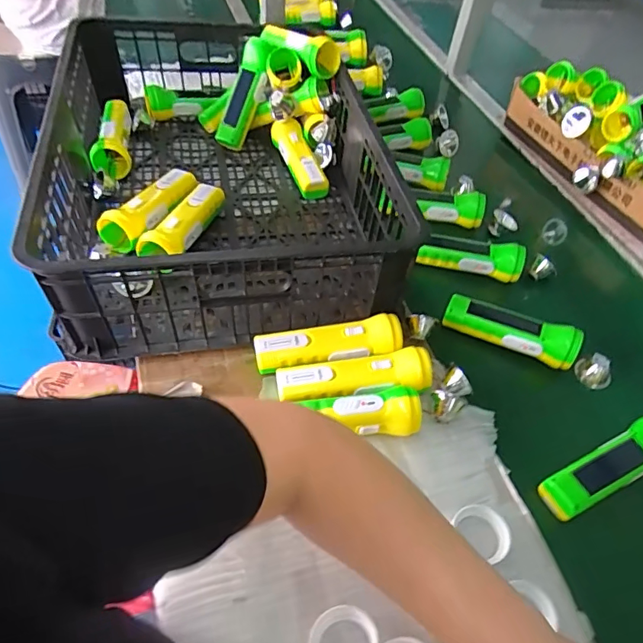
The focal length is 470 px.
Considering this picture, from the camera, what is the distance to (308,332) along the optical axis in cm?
51.7

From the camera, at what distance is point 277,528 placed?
0.403m

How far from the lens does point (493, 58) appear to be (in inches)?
50.50

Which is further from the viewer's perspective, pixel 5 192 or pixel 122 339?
pixel 5 192

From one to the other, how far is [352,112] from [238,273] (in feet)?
1.178

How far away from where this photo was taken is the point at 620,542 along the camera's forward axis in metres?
0.656

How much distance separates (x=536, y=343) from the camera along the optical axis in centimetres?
53.8

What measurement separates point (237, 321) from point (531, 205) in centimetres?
55.8

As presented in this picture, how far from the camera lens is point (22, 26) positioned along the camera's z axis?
1.056 m

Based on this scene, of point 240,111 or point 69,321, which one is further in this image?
point 240,111

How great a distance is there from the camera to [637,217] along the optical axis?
2.205 ft

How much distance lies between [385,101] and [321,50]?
0.242 meters

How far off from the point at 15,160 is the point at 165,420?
1.405 meters

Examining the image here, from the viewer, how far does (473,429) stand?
48.0 centimetres

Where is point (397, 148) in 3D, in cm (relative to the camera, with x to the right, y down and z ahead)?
(12.6, -27.7, 80.4)

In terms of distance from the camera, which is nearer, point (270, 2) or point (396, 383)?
point (396, 383)

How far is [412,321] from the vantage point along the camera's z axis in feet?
1.790

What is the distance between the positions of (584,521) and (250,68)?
0.838 m

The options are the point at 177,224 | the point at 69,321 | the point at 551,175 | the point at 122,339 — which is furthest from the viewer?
the point at 551,175

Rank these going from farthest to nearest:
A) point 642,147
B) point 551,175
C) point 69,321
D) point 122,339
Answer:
point 551,175
point 642,147
point 122,339
point 69,321

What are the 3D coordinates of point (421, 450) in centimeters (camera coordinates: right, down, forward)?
(10.3, 13.4, 46.5)

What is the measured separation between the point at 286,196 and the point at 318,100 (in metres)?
0.140

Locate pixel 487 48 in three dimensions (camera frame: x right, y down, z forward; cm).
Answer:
(42.3, -68.1, 126.4)
